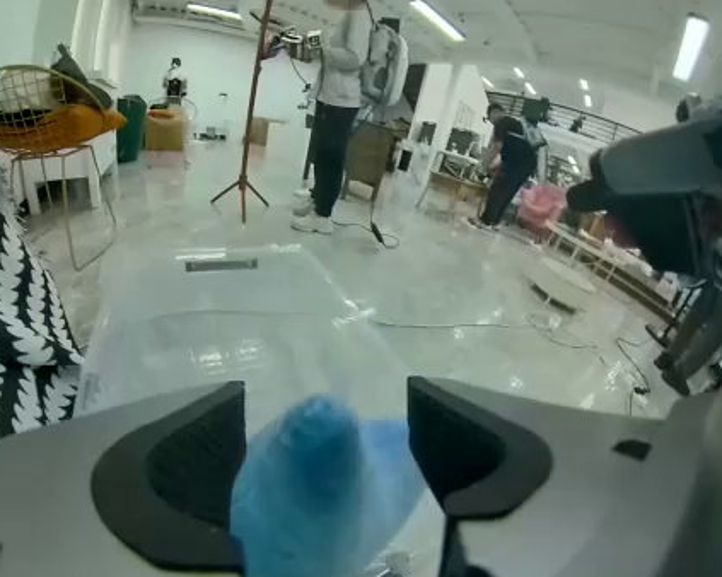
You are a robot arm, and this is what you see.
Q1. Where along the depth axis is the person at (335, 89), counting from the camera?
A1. 109.2 cm.

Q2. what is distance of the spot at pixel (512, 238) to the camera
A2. 301.9 cm.

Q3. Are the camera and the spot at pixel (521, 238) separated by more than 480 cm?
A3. No.

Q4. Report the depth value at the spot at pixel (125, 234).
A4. 93.0 cm.

